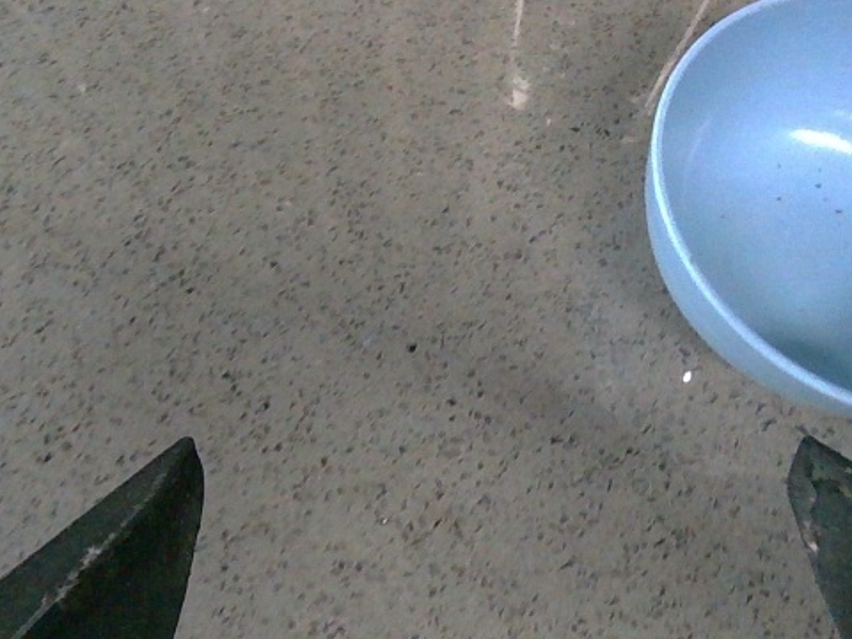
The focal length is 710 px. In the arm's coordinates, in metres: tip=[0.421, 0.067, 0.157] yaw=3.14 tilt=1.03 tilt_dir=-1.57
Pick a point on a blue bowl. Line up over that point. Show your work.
Blue bowl: at (817, 183)
Going straight down, the gripper lands at: (447, 582)
Error right in the image: about 0.132 m
Error up in the image: about 0.131 m
Image right, in the arm's axes = (cos(yaw), sin(yaw)) = (cos(3.14), sin(3.14)) = (-1.000, 0.002)
Image up, in the arm's axes = (-sin(yaw), cos(yaw)) = (-0.002, -1.000)
Move = error right * image right + error up * image up = 0.132 * (-1.000, 0.002) + 0.131 * (-0.002, -1.000) = (-0.132, -0.131) m
Goal = tip + move = (0.421, 0.067) + (-0.132, -0.131) = (0.289, -0.064) m
Distance to move = sqrt((-0.132)^2 + (-0.131)^2) = 0.186 m
Lined up to begin with (within 0.02 m)? 0.186 >= 0.02, so no
